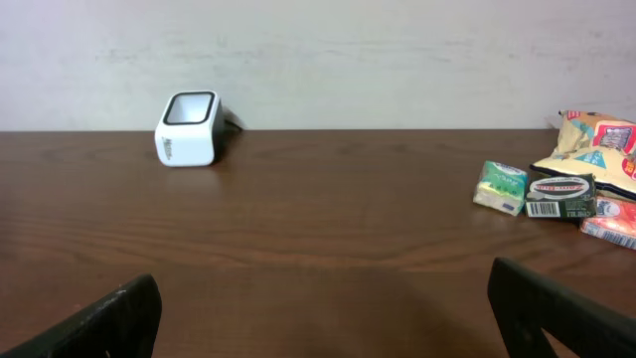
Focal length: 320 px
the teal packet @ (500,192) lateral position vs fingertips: right 8.5 inches
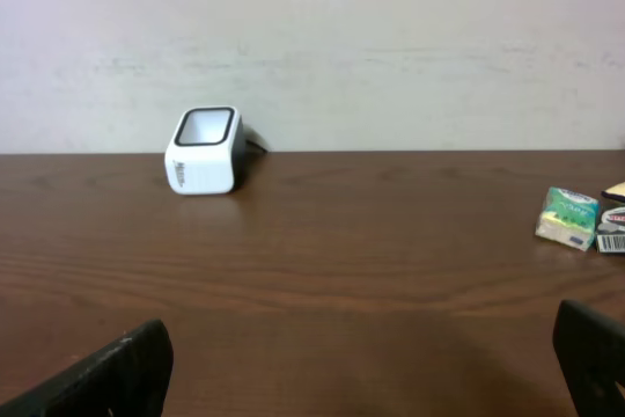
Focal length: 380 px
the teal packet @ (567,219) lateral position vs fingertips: right 8.6 inches
